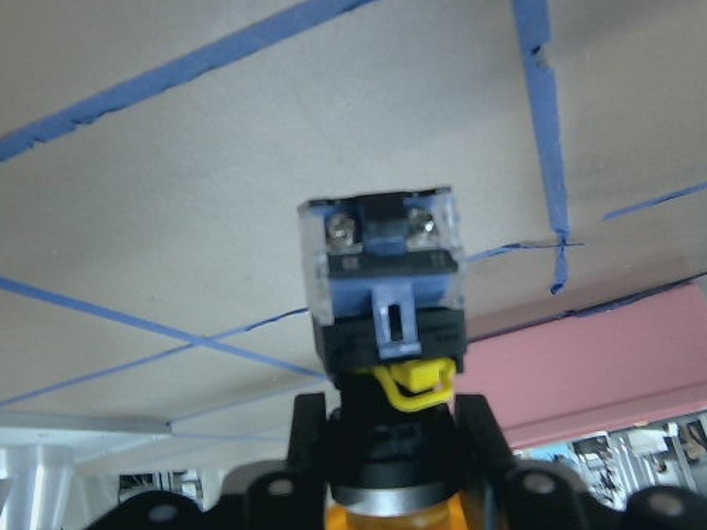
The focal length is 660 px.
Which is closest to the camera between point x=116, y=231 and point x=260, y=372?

Point x=116, y=231

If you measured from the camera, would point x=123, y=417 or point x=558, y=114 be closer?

Point x=558, y=114

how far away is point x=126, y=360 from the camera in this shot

43.4 centimeters

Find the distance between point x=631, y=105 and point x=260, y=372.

38.4 centimeters

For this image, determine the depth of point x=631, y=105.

25.6 centimeters

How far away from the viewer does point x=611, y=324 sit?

59.0 centimeters

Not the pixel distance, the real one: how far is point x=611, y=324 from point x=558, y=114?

38.7 centimeters

